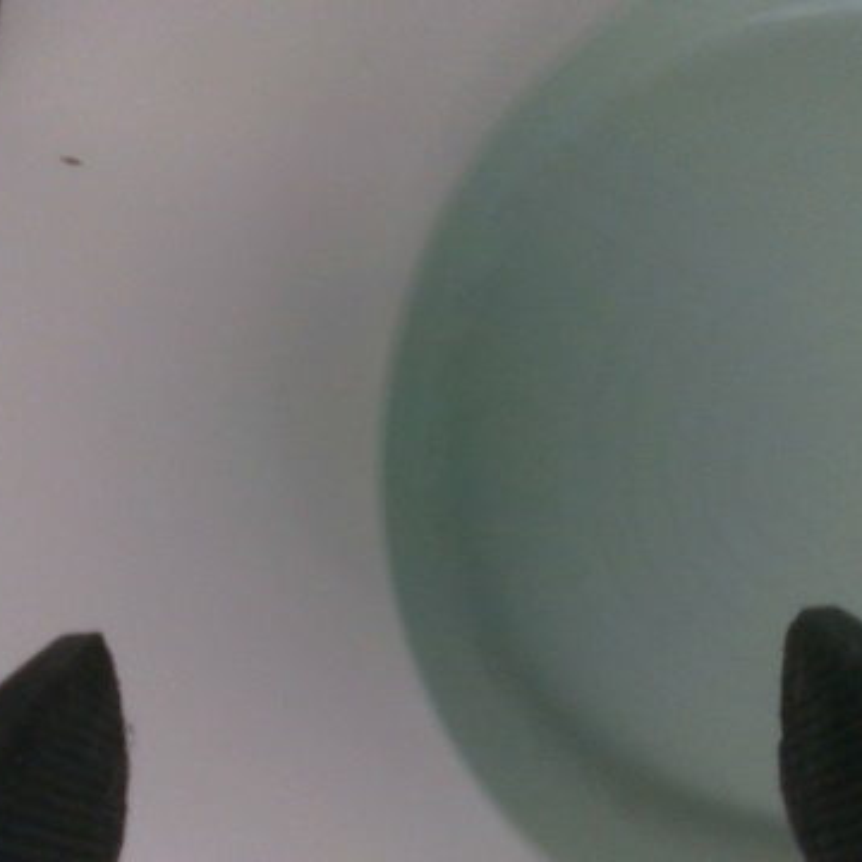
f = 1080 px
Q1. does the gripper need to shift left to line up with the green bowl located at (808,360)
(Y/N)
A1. N

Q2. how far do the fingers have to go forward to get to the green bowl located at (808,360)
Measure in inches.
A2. About 4.0 inches

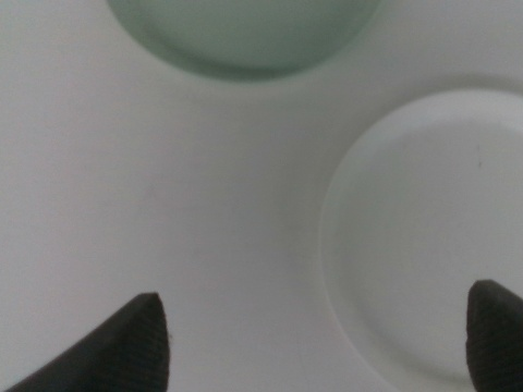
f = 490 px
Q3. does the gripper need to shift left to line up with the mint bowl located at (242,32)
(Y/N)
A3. Y

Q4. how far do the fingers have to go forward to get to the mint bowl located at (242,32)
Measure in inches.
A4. About 9.4 inches

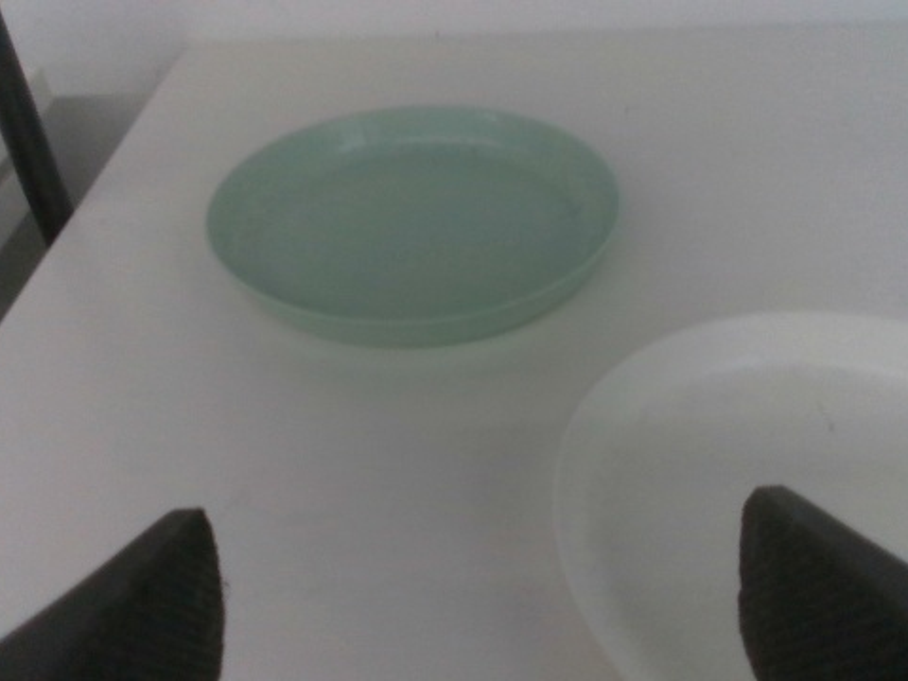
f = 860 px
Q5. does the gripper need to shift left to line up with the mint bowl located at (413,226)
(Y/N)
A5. Y

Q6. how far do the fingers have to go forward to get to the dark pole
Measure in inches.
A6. About 12.0 inches

